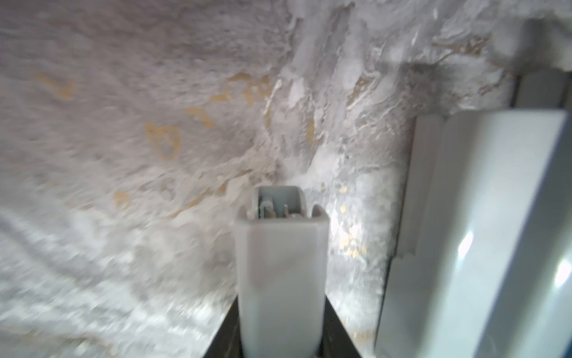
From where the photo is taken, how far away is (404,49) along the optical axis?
86mm

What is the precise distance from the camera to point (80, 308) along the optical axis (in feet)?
0.339

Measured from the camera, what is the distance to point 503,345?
3.72 inches

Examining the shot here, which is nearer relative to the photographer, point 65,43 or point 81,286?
point 65,43

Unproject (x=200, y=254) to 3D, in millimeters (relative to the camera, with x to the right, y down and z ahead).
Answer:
(-41, 34, 101)

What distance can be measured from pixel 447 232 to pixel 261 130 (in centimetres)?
8.1

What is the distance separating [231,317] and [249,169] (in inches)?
2.21

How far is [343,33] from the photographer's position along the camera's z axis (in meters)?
0.083

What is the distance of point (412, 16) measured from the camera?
3.29 inches

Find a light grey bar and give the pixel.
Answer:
(279, 272)

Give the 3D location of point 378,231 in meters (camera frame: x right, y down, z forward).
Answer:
(0.051, 0.025, 0.106)

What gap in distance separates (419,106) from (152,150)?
12.2 centimetres

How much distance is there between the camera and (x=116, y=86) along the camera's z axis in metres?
0.081

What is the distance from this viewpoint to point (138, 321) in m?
0.108

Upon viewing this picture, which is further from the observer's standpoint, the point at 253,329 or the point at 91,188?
the point at 91,188

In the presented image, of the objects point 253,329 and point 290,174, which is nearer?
point 253,329

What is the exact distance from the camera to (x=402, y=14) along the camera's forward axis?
0.272 feet

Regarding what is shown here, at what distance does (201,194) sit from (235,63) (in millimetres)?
56
